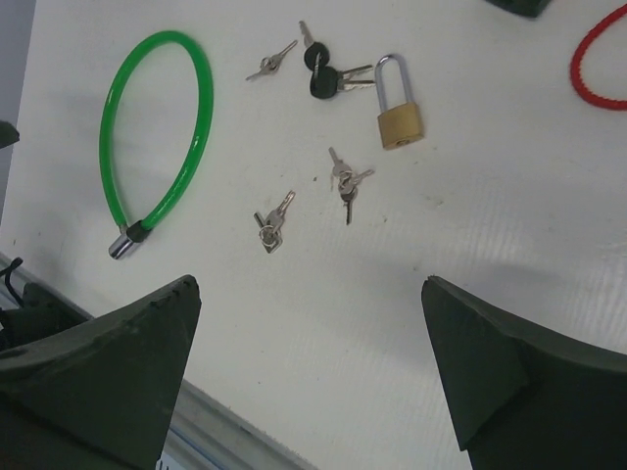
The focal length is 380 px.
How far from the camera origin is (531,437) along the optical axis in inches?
2.99

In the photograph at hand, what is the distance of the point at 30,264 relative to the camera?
1.915 feet

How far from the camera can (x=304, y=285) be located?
1.073 ft

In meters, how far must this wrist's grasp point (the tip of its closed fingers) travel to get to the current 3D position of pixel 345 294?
0.162

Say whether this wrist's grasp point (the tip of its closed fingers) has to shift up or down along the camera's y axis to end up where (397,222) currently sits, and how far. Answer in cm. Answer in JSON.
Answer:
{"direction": "up", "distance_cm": 2.9}

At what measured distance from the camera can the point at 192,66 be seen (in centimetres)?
40.9

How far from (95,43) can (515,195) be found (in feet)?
1.820

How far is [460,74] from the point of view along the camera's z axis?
0.872ft

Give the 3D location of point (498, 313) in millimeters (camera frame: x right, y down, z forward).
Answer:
(50, 21, 103)

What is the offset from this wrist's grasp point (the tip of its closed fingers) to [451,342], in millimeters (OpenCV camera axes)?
(44, 15, -31)

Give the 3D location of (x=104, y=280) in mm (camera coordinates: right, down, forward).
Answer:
(-267, 54, 480)

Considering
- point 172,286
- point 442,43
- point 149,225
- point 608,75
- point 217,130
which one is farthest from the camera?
point 149,225

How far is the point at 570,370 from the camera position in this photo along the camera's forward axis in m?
0.064

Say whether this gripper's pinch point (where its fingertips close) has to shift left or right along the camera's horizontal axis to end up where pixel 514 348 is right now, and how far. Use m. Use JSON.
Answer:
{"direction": "right", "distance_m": 0.045}

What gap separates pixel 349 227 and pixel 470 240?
0.092 metres

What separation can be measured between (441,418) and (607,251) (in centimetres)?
15.2

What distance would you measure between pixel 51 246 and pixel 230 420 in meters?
0.395

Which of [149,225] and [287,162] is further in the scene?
[149,225]

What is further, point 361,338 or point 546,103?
point 361,338

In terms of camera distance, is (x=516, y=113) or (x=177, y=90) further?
(x=177, y=90)

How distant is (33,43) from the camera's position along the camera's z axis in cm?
60.2

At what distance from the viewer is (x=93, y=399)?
77mm

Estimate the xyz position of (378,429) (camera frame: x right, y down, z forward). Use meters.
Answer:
(0.048, 0.146, 0.289)

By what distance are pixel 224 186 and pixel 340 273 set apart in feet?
0.500

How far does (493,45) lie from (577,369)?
257 mm

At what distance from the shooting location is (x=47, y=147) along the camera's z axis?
22.44 inches

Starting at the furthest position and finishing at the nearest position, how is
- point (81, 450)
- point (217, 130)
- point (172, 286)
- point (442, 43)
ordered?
point (217, 130) → point (442, 43) → point (172, 286) → point (81, 450)
